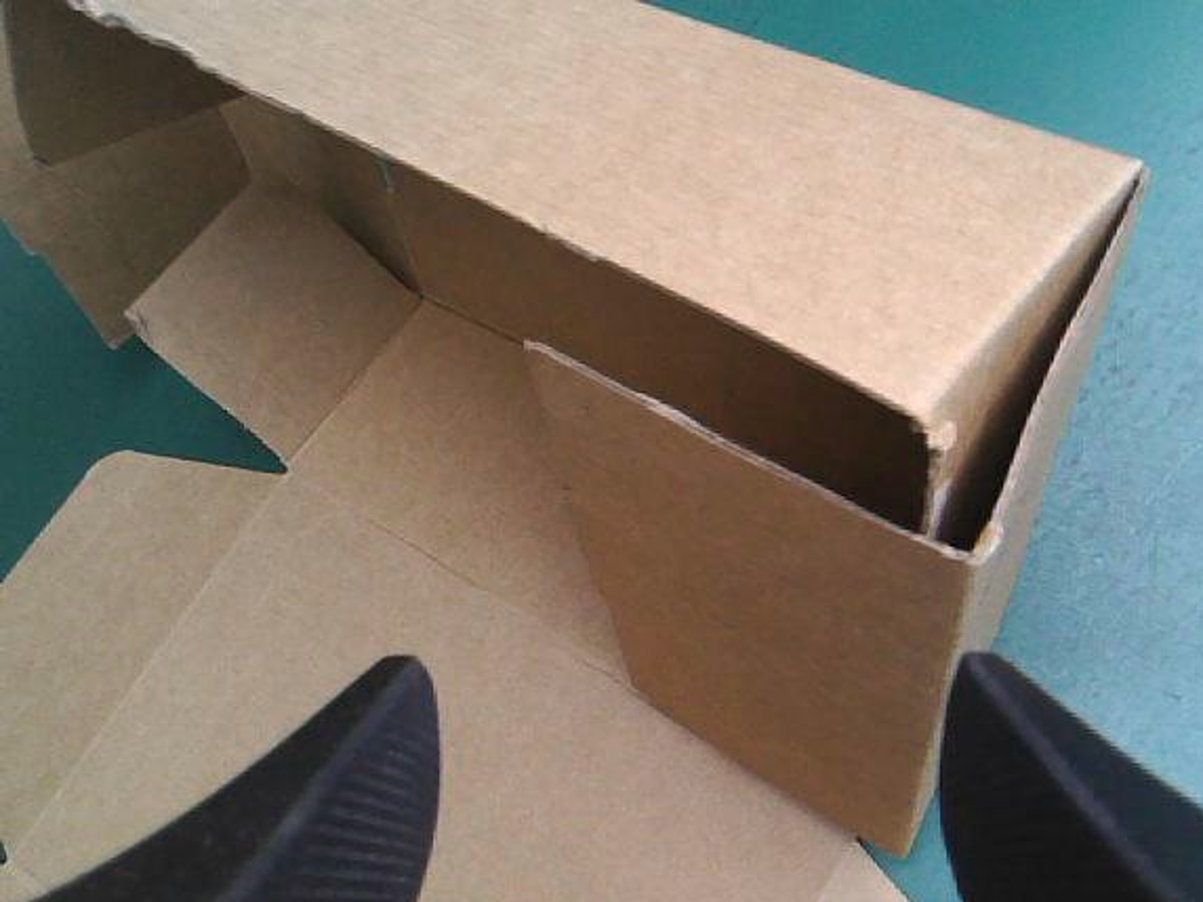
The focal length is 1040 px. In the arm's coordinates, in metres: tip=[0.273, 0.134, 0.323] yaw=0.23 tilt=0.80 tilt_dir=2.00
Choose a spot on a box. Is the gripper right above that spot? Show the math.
Box: pixel (787, 293)
Where the gripper would land: (811, 852)
Gap right in the image: about 0.013 m (as if seen from straight overhead; perspective puts the point's pixel left of the landing spot)
Gap up in the image: about 0.080 m
Image right, in the arm's axes = (cos(yaw), sin(yaw)) = (cos(0.23), sin(0.23)) = (0.974, 0.228)
Image up, in the arm's axes = (-sin(yaw), cos(yaw)) = (-0.228, 0.974)
Move = gap right * image right + gap up * image up = 0.013 * (0.974, 0.228) + 0.080 * (-0.228, 0.974) = (-0.006, 0.081) m
Goal = tip + move = (0.273, 0.134) + (-0.006, 0.081) = (0.267, 0.215) m
Distance to move = sqrt((-0.006)^2 + 0.081^2) = 0.081 m
Lined up (within 0.02 m)? 0.081 >= 0.02, so no
